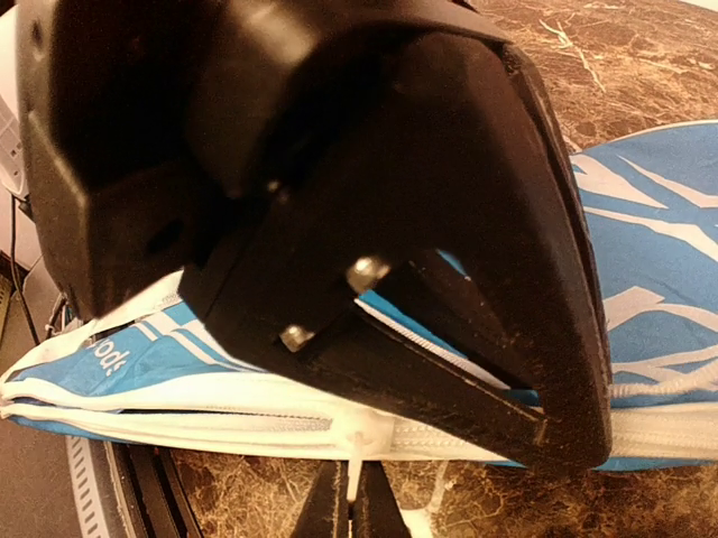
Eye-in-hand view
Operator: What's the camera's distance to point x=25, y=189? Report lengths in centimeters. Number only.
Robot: 33.4
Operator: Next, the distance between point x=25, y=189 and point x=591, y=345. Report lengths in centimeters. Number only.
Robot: 51.6
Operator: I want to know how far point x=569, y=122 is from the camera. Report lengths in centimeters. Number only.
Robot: 23.8
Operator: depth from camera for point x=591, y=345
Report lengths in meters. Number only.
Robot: 0.051
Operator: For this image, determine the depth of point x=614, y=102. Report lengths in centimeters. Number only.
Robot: 23.0
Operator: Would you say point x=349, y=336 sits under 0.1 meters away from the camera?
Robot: yes
